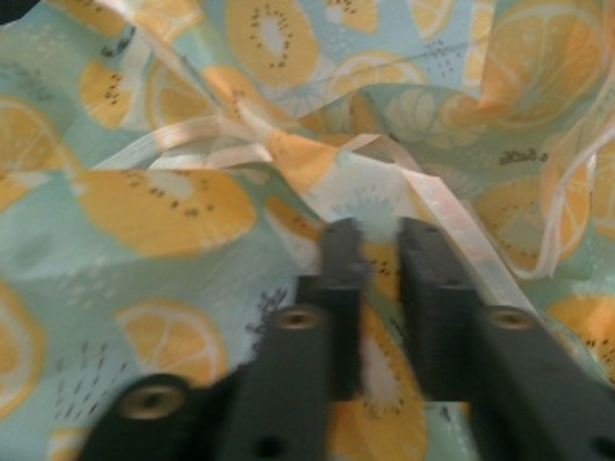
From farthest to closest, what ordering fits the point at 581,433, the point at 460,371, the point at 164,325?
the point at 164,325, the point at 460,371, the point at 581,433

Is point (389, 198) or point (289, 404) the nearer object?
point (289, 404)

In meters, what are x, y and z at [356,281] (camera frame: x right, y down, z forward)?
(0.009, 0.010, 0.078)

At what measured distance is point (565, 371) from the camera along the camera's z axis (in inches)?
2.16

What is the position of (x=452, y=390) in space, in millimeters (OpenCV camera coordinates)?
(26, 29, 74)

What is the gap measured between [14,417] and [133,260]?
3.8 cm

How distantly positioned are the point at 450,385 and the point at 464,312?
14mm

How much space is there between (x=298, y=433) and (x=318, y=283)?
0.032 metres

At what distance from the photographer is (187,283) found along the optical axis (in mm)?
93

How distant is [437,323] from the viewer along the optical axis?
0.237 ft

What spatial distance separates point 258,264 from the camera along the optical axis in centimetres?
9.9

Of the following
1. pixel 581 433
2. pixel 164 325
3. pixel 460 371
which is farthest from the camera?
pixel 164 325

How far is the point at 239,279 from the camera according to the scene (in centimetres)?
9.7

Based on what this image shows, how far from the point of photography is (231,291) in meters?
0.097

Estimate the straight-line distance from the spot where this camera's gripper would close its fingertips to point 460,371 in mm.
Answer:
44

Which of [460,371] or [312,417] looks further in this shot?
[460,371]

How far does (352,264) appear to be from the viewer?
84 mm

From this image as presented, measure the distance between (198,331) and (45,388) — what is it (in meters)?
0.031

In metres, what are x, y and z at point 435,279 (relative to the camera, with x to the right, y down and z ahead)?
(0.024, 0.009, 0.075)

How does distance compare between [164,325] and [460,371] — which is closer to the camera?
[460,371]

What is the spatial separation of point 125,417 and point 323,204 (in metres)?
0.072

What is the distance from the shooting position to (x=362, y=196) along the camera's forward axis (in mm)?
112

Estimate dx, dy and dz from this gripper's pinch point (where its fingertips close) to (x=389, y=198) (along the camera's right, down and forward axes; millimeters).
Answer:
(4, -15, 0)

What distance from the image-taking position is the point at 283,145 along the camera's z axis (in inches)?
4.60
